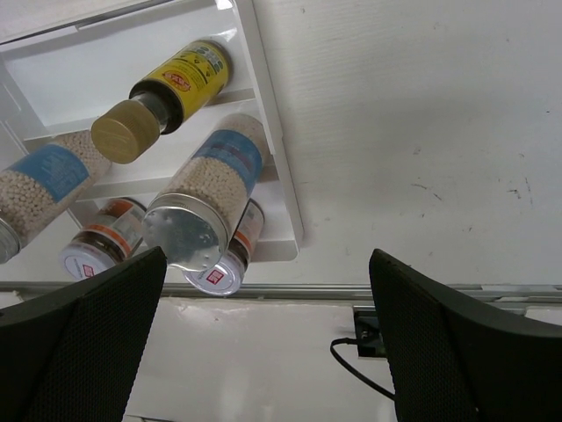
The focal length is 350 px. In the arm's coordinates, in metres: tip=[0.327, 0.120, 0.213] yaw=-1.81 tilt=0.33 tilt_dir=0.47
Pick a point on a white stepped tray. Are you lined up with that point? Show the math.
White stepped tray: at (65, 74)
Spot straight below the gripper: (324, 102)
Error right in the image ≈ -0.254 m
Error up in the image ≈ 0.012 m
Image right, in the arm's axes = (cos(yaw), sin(yaw)) = (cos(-1.81), sin(-1.81)) = (-0.237, -0.972)
Image up, in the arm's axes = (-sin(yaw), cos(yaw)) = (0.972, -0.237)
Move = error right × image right + error up × image up = -0.254 × (-0.237, -0.972) + 0.012 × (0.972, -0.237) = (0.072, 0.244) m
Goal = tip + move = (0.327, 0.120) + (0.072, 0.244) = (0.399, 0.364) m
Length of the move = √(0.072² + 0.244²) = 0.254 m
Lined up (within 0.02 m)? 0.254 ≥ 0.02, so no
